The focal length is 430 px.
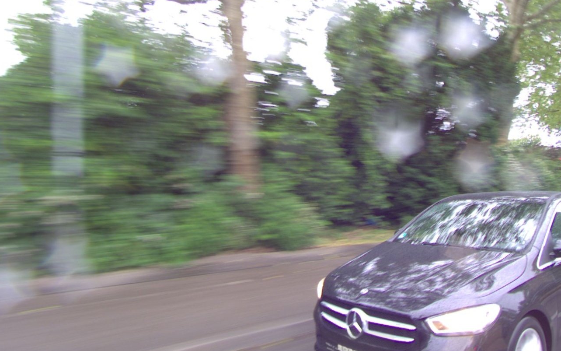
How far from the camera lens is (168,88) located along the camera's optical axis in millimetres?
9164

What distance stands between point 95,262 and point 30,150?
1.91 metres

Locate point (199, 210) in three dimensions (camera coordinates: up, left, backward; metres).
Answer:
(-0.65, 1.54, -8.61)

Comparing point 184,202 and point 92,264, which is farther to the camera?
point 184,202

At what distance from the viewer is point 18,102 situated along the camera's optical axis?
23.5 feet

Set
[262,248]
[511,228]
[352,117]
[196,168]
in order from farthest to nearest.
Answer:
[352,117] > [196,168] > [262,248] > [511,228]

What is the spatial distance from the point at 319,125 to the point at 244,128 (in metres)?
2.20

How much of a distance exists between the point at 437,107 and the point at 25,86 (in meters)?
11.6

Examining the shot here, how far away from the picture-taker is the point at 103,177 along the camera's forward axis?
7.79 m

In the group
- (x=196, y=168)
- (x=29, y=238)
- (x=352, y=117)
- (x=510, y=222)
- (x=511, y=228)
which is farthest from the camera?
(x=352, y=117)

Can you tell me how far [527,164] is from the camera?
16.2 meters

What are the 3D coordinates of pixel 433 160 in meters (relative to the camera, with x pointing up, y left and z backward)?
(0.49, -5.27, -14.42)

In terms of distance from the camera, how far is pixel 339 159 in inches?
473

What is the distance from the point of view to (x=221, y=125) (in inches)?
409

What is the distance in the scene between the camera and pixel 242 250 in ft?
30.1

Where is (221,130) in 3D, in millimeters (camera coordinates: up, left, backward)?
(940, 1256, -9772)

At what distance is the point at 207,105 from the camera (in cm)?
1035

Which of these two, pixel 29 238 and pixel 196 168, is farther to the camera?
pixel 196 168

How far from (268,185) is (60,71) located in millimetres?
4210

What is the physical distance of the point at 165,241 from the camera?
809 centimetres

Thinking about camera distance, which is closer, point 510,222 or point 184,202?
point 510,222

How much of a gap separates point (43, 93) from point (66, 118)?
466mm

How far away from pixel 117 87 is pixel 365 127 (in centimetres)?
651
